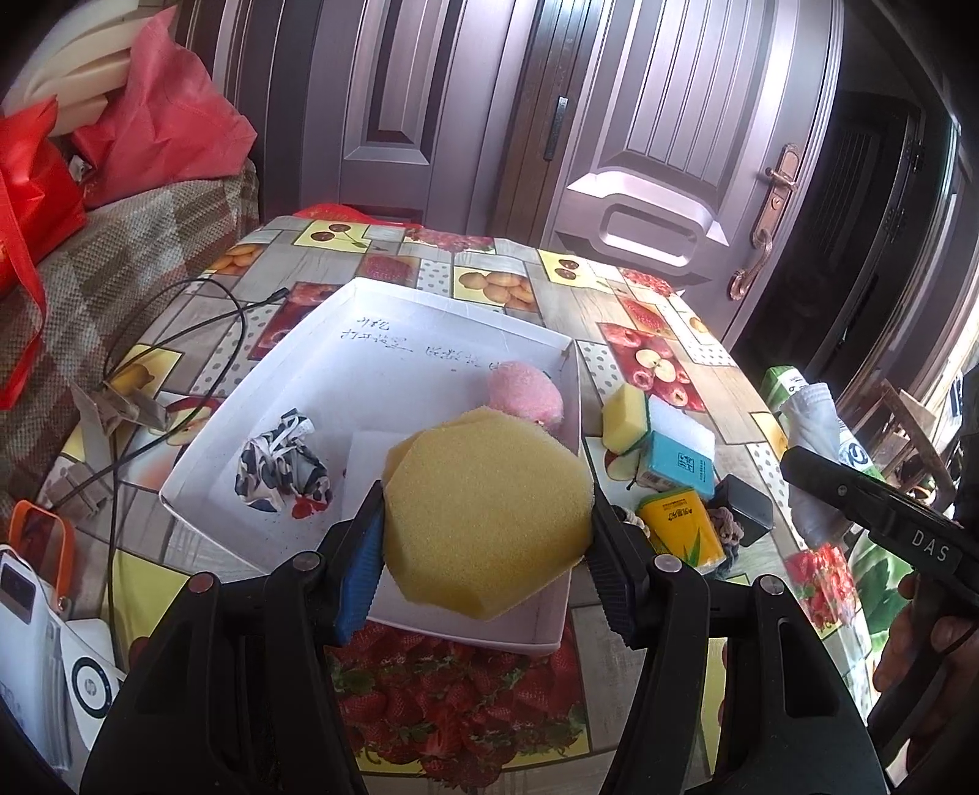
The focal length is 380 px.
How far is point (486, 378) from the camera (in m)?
0.369
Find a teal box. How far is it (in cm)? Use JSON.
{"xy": [676, 468], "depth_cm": 29.8}
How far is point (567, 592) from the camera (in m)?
0.188
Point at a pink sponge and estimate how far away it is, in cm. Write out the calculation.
Pixel: (525, 391)
Opposite edges: (487, 377), (563, 407)
Apparent span = √((563 − 487)² + (407 − 377)²) = 82 px
True span ≈ 6.8 cm
Distance from the camera = focal length × true span ÷ apparent span = 380 × 6.8 ÷ 82 = 31.5 cm
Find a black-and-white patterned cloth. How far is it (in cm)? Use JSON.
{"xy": [282, 468], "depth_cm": 21.6}
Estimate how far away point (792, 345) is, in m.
1.458
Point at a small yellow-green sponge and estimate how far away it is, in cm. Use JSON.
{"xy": [623, 419], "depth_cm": 31.2}
